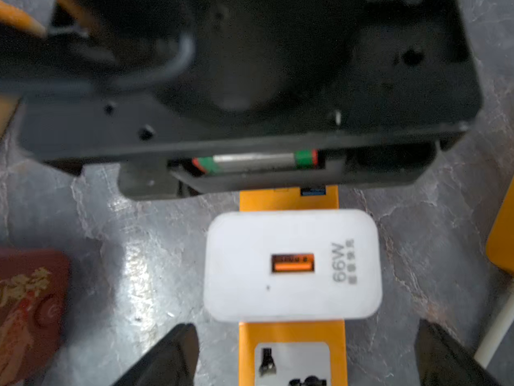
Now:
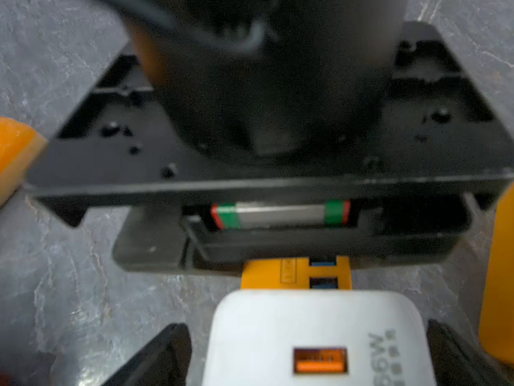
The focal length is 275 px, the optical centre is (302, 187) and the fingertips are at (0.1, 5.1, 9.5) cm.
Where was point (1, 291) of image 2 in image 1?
[42, 184]
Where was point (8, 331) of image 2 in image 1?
[56, 219]
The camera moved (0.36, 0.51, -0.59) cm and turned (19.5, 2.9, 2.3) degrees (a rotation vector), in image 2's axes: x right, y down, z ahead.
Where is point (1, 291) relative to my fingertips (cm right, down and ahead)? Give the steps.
In image 1: (42, 184)
Lens distortion: small
With the camera's turn undone = (42, 184) rotated by (-19.5, -2.9, -2.3) degrees = (-2, 296)
Disparity in y = 296 − 291 = 5 px, too small to triangulate
Depth by eye ≈ 15.1 cm
Right of the camera ≈ -16.6 cm
Down from the camera ≈ 5.3 cm
From the fingertips = (right, down, depth) − fingertips = (-16.6, 5.3, 15.1) − (0.1, 5.1, 9.5) = (-16.7, 0.2, 5.6) cm
Between the fingers? no
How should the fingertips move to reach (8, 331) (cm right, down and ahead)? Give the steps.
In image 1: (56, 219)
Lens distortion: small, but non-square pixels can throw off triangulation
Depth by eye ≈ 14.3 cm
Right of the camera ≈ -15.4 cm
Down from the camera ≈ 7.0 cm
From the fingertips = (right, down, depth) − fingertips = (-15.4, 7.0, 14.3) − (0.1, 5.1, 9.5) = (-15.5, 1.9, 4.8) cm
Between the fingers? no
